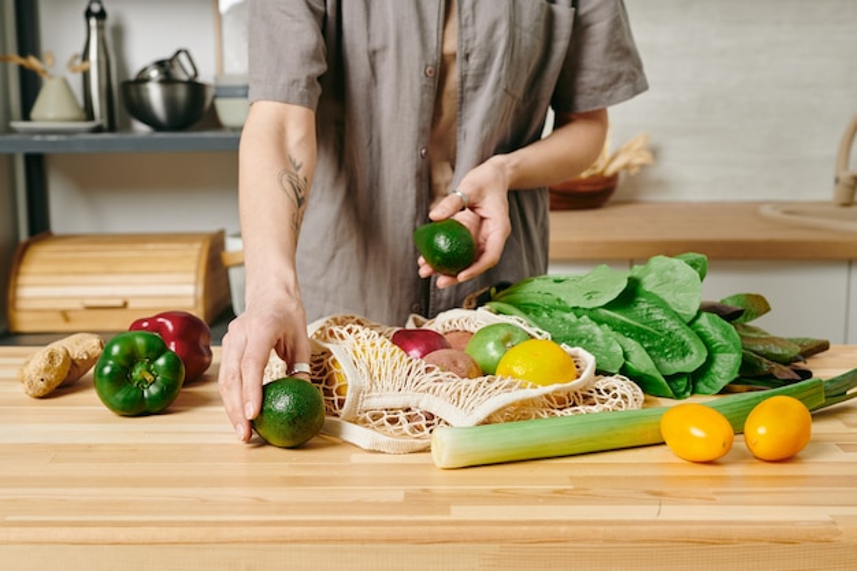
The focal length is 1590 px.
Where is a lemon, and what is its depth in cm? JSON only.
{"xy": [538, 363], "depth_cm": 146.3}
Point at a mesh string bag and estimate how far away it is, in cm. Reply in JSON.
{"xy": [431, 393], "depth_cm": 143.1}
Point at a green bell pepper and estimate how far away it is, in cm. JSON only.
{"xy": [138, 374], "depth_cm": 149.4}
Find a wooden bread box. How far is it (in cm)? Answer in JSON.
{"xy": [115, 280], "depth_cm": 268.4}
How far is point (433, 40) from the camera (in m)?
1.820
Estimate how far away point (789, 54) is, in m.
2.992
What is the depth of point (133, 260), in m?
2.702
